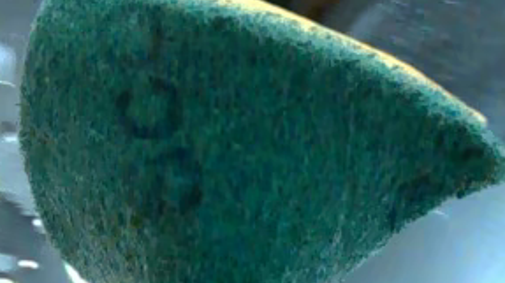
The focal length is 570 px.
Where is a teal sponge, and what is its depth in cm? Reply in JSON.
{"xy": [240, 145], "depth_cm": 6.9}
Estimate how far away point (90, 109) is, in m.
0.072
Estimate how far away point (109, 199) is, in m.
0.074
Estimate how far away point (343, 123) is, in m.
0.070
